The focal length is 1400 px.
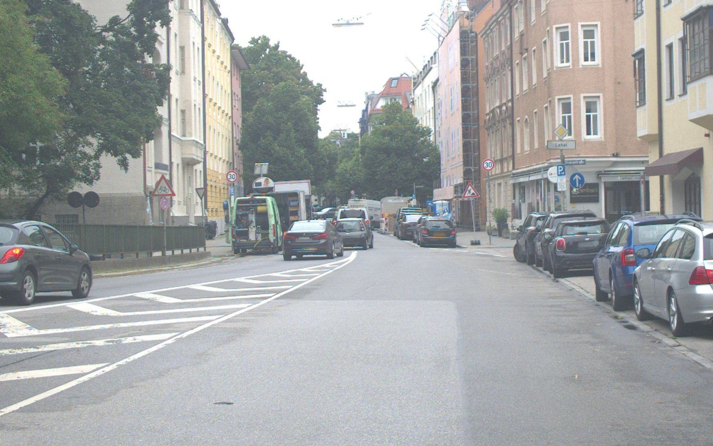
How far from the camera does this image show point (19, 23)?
3414 cm

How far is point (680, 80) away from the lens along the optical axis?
157 ft

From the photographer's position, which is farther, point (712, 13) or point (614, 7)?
point (614, 7)

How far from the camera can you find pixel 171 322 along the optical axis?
65.3 ft

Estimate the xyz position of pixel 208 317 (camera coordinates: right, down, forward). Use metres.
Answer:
(-2.19, 1.40, 20.77)

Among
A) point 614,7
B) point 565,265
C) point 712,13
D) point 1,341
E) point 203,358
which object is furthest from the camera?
point 614,7

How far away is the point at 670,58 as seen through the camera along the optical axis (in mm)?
48562

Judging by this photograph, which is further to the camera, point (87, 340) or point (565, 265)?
point (565, 265)

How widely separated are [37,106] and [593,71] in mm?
36401

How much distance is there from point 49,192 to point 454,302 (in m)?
31.0

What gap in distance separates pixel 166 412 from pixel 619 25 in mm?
57669

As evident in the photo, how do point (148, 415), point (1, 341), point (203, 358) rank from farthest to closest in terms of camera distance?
point (1, 341) → point (203, 358) → point (148, 415)

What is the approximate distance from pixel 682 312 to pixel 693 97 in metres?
29.5

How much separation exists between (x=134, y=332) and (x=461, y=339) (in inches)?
168

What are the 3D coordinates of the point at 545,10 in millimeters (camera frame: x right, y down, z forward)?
(10259, -11400, 75886)

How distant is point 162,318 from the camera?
2081 centimetres

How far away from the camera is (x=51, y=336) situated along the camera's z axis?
17.7m

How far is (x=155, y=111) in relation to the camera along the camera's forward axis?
47331 millimetres

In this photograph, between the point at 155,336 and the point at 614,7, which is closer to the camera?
the point at 155,336

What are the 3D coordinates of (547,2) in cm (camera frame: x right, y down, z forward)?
(1032, -1187, 7587)

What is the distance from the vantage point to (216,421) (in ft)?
34.0

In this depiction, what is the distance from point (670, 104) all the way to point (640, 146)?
17.8 meters

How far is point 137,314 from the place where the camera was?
21.8 m
